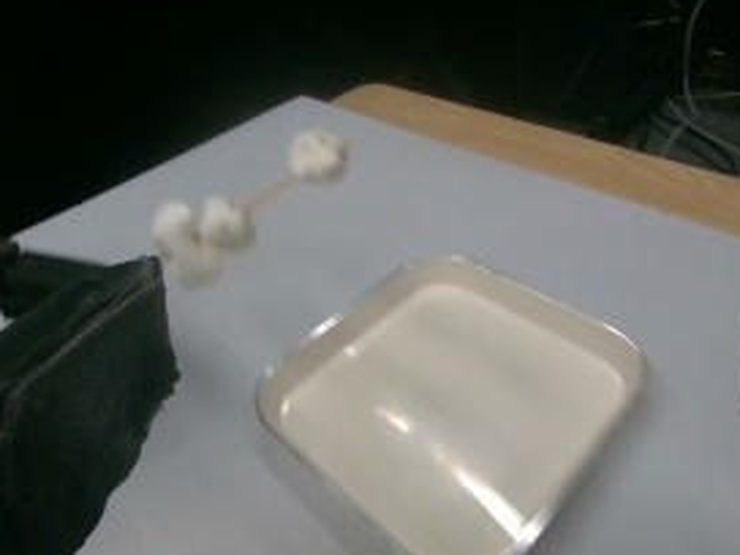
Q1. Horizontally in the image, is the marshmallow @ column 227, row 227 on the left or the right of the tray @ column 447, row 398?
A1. Left

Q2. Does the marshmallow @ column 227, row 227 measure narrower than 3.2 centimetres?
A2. Yep

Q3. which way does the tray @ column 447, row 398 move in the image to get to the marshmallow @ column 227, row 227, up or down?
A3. Up

